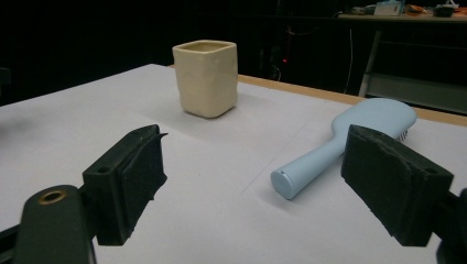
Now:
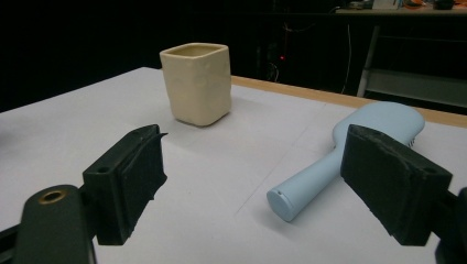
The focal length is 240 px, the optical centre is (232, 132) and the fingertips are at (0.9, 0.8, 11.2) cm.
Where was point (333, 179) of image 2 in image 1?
[331, 164]
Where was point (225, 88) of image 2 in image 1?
[232, 83]
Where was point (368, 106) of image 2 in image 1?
[363, 102]
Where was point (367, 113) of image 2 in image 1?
[363, 109]
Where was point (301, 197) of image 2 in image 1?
[301, 178]
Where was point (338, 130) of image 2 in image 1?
[337, 123]
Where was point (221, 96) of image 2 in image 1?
[229, 90]
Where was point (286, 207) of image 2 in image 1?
[288, 185]
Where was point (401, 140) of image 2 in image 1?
[394, 133]
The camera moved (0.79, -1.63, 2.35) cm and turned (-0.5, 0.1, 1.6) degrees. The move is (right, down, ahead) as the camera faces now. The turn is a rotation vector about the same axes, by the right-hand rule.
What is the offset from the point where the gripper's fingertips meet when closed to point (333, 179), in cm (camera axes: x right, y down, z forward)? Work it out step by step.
Same point in image 1: (331, 164)
Lens distortion: small
Without the rotation = (331, 164) rotated by (0.5, -0.1, -1.6) degrees = (331, 159)
Parallax in y = 159 - 179 = -20 px
Pixels from centre = 159 - 132 = 27 px
Depth = (focal length * move down - pixels from centre * move ahead) / parallax = (240 * (-1.63) - 27 * 2.35) / (-20) = (-391.2 - 63.45) / (-20) = -454.65 / (-20) = 22.7 cm
Right of the camera = (x - centre x) * depth / focal length = (333 - 232) * 22.7 / 240 = 9.6 cm
Down from the camera = (y - centre y) * depth / focal length = (179 - 132) * 22.7 / 240 = 4.4 cm
Offset = (right, down, depth) - fingertips = (9.6, 4.4, 22.7) - (0.9, 0.8, 11.2) = (8.7, 3.6, 11.5) cm
Between the fingers? no
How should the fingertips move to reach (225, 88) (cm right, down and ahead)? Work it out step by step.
Same point in image 1: (232, 83)
Lens distortion: small
Without the rotation = (232, 83) rotated by (0.5, -0.1, -1.6) degrees = (230, 81)
Parallax in y = 81 - 88 = -7 px, too small to triangulate
Depth ~ 36.1 cm
Right of the camera = (x - centre x) * depth / focal length = (225 - 232) * 36.1 / 240 = -1.1 cm
Down from the camera = (y - centre y) * depth / focal length = (88 - 132) * 36.1 / 240 = -6.6 cm
Offset = (right, down, depth) - fingertips = (-1.1, -6.6, 36.1) - (0.9, 0.8, 11.2) = (-2.0, -7.4, 24.9) cm
Between the fingers? no
